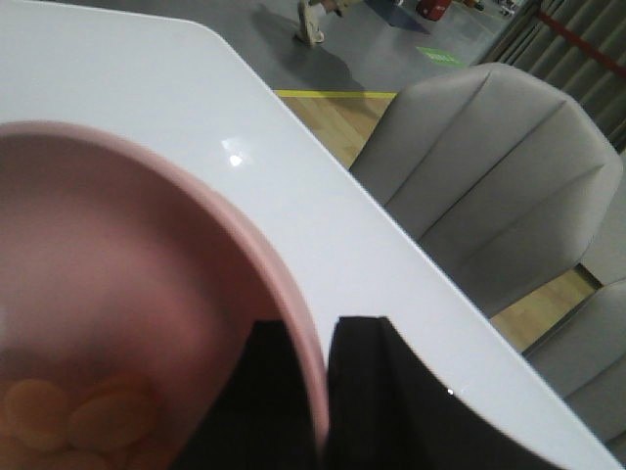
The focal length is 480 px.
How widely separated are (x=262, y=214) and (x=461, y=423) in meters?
0.447

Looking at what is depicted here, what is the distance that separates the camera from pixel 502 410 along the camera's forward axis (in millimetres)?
485

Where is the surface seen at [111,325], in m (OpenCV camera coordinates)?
(-0.068, 0.033, 0.159)

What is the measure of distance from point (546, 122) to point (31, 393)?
101.2 centimetres

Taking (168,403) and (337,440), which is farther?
(168,403)

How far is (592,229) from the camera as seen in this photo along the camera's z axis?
856 millimetres

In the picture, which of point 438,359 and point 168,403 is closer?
point 168,403

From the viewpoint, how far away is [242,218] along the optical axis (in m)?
0.111

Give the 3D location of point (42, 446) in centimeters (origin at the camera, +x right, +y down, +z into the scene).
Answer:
(-8.3, 6.7, 14.6)

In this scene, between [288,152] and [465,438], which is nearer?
[465,438]

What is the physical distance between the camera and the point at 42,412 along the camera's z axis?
5.89 inches

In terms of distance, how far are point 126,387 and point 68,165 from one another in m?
0.077

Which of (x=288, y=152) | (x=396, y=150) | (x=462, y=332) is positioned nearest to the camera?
(x=462, y=332)

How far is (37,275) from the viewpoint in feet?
0.490

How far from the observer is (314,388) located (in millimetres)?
92

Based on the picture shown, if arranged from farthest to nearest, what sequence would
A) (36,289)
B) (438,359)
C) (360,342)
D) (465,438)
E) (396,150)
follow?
(396,150) > (438,359) > (36,289) > (360,342) > (465,438)

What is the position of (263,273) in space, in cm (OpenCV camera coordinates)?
(-1.1, 1.0, 9.6)

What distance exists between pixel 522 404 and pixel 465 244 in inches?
21.78

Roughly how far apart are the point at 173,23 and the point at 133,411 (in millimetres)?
675

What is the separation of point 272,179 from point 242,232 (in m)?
0.468

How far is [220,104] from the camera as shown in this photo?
62.4cm

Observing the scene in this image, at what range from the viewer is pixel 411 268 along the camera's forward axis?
0.577m

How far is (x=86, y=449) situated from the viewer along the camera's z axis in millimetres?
151
